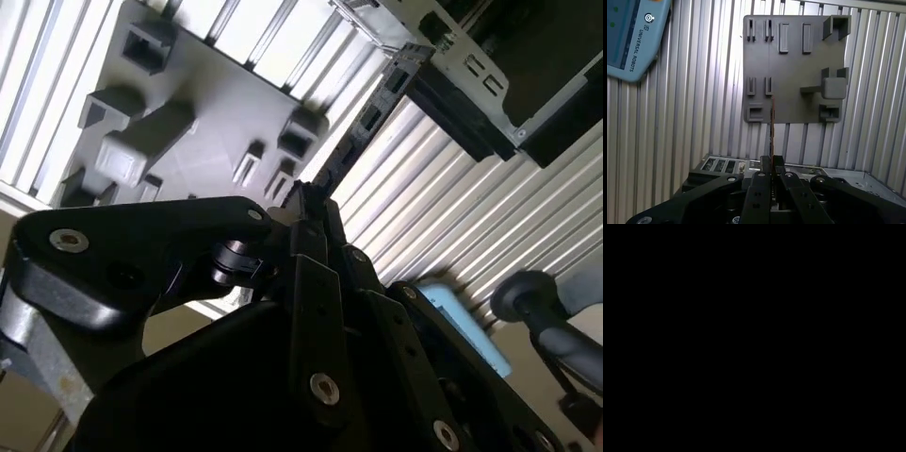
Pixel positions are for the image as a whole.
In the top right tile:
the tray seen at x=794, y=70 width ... 19.9 centimeters
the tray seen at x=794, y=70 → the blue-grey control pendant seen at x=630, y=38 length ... 31.2 centimeters
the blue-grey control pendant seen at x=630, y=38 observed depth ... 33.2 centimeters
